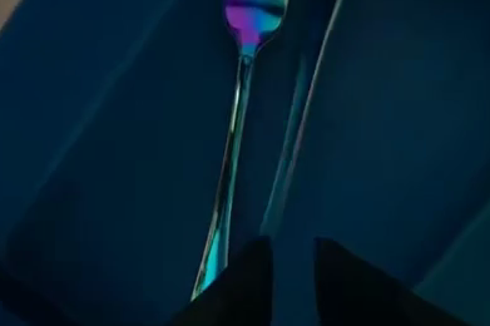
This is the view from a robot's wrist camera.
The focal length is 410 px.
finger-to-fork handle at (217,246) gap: 8.2 centimeters
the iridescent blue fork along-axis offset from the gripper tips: 7.7 centimeters
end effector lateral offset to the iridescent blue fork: left by 1.6 centimeters
